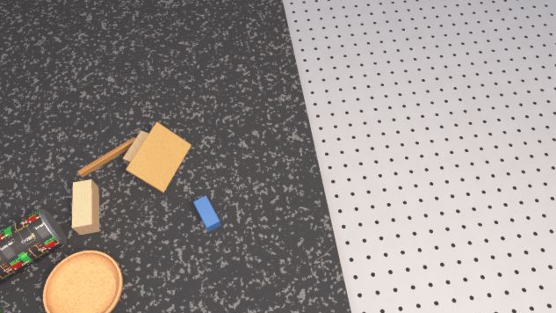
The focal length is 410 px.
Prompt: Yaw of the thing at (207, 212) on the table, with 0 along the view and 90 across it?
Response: 31 degrees

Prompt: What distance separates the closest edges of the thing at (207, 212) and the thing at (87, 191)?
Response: 0.15 m

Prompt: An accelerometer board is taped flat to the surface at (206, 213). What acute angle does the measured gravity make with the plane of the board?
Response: 90 degrees

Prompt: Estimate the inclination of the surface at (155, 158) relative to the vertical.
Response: 57 degrees

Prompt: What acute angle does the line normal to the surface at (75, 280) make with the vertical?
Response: 0 degrees

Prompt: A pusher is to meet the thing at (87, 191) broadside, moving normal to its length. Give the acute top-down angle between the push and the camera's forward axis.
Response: 78 degrees

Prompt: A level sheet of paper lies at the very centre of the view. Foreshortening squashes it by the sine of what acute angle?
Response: 59 degrees

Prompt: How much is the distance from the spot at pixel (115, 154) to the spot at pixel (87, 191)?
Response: 0.09 m

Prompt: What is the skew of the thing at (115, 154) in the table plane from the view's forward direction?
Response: 49 degrees

